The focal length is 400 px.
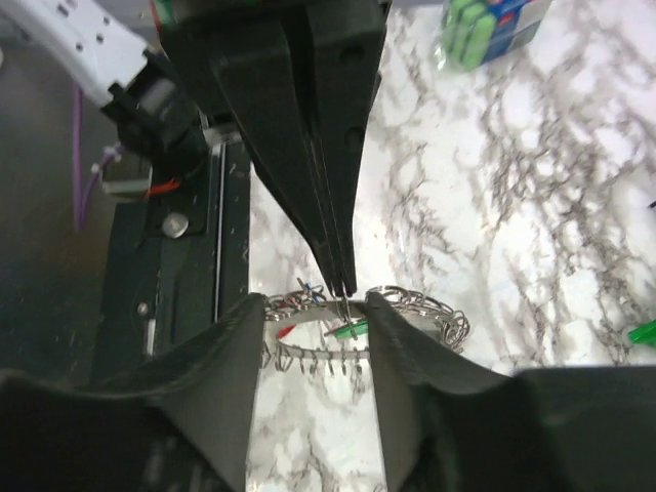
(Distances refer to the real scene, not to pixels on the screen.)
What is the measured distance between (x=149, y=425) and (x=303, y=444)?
1.220 ft

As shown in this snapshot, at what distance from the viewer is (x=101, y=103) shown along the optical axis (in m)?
0.364

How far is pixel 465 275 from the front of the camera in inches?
17.34

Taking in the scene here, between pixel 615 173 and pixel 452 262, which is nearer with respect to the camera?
pixel 452 262

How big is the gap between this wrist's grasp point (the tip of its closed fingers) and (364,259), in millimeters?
305

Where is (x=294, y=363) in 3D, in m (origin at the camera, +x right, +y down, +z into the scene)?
(-0.037, 0.118, 0.412)

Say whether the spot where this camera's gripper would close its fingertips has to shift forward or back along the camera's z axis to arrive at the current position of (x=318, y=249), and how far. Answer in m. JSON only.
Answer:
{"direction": "forward", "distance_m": 0.021}

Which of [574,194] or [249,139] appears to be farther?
[574,194]

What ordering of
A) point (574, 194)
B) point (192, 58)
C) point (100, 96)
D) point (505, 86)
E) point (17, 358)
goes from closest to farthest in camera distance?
point (192, 58)
point (100, 96)
point (17, 358)
point (574, 194)
point (505, 86)

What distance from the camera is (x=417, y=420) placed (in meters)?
0.051

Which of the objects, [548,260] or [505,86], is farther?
[505,86]

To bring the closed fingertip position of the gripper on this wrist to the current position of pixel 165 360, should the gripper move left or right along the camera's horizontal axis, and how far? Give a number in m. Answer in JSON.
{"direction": "left", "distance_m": 0.029}

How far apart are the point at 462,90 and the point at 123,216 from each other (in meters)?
0.462

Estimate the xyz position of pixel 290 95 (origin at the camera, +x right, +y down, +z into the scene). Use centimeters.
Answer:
(-1.2, -4.6, 12.0)

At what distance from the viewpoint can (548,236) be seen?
1.489ft

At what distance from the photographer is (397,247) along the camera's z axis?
1.493ft

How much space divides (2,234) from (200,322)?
275 mm

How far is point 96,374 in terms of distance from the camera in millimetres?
413

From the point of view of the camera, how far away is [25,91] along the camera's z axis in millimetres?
557

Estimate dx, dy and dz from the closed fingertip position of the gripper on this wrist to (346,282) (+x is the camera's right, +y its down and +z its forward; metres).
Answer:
(0.013, -0.004, 0.035)

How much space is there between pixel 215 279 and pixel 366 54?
14.67 inches

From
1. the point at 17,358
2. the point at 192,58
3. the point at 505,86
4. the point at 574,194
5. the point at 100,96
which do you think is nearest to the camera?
the point at 192,58

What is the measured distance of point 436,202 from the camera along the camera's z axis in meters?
0.475

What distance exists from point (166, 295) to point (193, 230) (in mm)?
80

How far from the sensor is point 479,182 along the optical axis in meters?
0.482

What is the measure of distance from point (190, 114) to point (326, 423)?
33.7 cm

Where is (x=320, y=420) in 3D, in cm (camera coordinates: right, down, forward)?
(-1.0, 16.8, 39.1)
